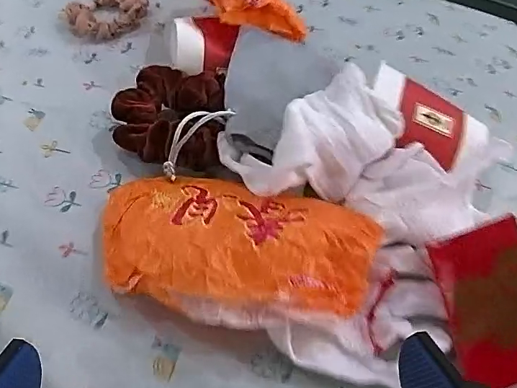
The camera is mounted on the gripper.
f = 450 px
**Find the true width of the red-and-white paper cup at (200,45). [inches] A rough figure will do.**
2

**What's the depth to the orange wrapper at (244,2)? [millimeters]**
272

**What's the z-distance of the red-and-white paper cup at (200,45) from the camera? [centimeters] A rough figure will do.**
28

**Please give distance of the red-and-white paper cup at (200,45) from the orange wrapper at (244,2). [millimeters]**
41

